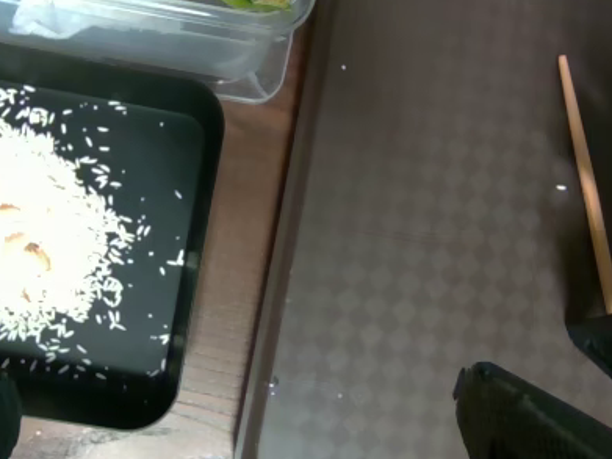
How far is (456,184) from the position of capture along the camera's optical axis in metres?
0.34

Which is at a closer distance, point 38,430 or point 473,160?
point 38,430

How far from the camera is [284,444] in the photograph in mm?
306

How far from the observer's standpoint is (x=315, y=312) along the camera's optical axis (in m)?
0.31

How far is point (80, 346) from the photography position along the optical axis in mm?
282

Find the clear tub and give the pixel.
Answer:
[262,63]

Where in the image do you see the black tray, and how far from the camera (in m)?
[199, 133], 0.304 m

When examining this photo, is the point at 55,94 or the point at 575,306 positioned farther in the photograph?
the point at 575,306

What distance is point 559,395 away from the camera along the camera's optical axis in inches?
13.46

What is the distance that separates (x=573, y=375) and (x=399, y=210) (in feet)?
0.49

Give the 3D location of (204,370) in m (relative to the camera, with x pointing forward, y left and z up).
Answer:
(0.299, 0.061, -0.083)

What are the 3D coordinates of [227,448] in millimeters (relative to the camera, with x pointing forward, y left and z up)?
(299, 47, -129)

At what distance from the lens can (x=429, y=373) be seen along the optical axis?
0.33 meters

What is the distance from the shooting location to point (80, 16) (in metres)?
0.22

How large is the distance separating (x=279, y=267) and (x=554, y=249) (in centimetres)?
17.6

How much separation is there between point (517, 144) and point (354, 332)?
0.16m

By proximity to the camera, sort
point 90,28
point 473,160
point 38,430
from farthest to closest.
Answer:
1. point 473,160
2. point 38,430
3. point 90,28

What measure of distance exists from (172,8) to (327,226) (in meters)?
0.16

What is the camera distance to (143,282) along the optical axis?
0.960ft
